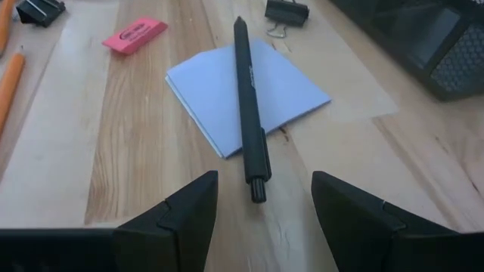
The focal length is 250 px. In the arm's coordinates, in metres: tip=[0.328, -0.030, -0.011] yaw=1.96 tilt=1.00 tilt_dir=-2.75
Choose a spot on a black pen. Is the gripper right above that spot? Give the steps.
Black pen: at (250, 106)
Going straight down, the gripper lands at: (266, 178)
Error right in the image: about -0.007 m
Error up in the image: about 0.039 m
Image right, in the arm's axes = (cos(yaw), sin(yaw)) = (cos(1.96), sin(1.96)) = (-0.379, 0.925)
Image up, in the arm's axes = (-sin(yaw), cos(yaw)) = (-0.925, -0.379)
Move = error right * image right + error up * image up = -0.007 * (-0.379, 0.925) + 0.039 * (-0.925, -0.379) = (-0.033, -0.021) m
Goal = tip + move = (0.328, -0.030) + (-0.033, -0.021) = (0.295, -0.051) m
Length of the move = sqrt((-0.033)^2 + (-0.021)^2) = 0.039 m
Lined up (within 0.02 m)? 0.039 >= 0.02, so no
